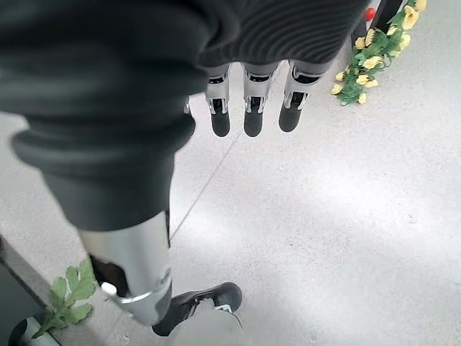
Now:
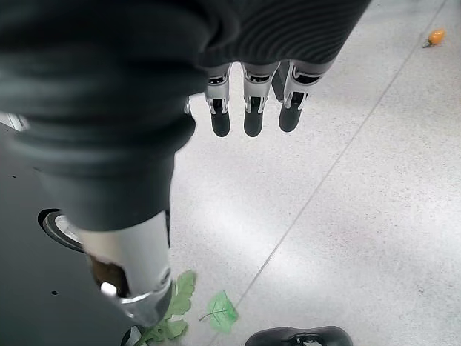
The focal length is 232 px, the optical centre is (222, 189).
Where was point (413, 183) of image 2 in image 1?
[290, 158]
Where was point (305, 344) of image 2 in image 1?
[200, 302]
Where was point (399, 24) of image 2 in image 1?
hidden
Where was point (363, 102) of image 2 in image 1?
hidden
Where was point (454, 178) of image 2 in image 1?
[319, 153]
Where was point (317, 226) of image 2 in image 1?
[217, 198]
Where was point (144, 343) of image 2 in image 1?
[44, 332]
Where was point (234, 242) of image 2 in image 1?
hidden
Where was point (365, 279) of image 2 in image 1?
[252, 240]
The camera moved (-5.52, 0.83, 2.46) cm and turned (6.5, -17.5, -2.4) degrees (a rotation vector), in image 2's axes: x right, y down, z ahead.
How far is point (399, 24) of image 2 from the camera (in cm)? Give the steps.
Match in image 1: hidden, so can't triangulate
Depth ~ 67.9 cm
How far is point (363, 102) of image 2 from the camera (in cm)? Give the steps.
Match in image 1: hidden, so can't triangulate
Depth ~ 61.0 cm
